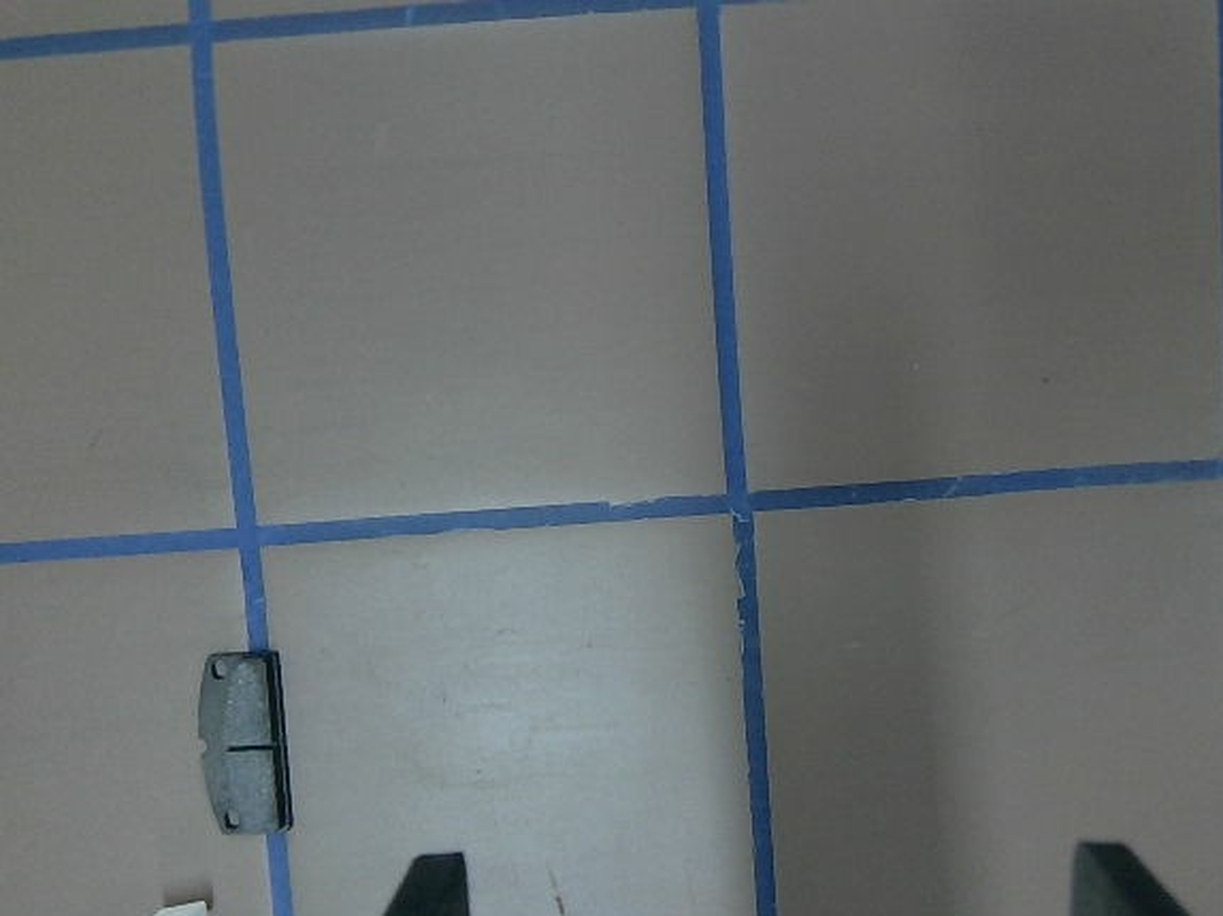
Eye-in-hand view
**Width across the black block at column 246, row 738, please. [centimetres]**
About 4.1cm.

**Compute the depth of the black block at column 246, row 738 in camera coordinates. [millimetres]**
About 477mm.

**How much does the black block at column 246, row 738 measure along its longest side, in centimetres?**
About 8.8cm.

